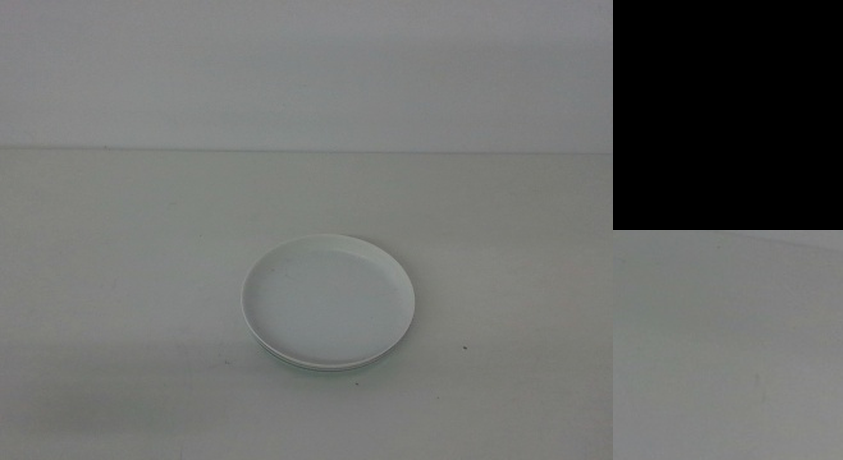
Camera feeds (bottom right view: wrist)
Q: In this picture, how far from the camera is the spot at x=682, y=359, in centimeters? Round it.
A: Its depth is about 45 cm.
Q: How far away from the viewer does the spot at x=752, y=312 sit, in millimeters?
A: 524 mm, roughly.
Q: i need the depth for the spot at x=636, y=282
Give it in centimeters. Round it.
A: 52 cm from the camera.
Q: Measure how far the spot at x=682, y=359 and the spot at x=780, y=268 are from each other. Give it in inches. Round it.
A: Best guess: 8 in.
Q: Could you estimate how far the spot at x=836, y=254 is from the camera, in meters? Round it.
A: Roughly 0.66 m from the viewpoint.
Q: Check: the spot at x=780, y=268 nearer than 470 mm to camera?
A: no
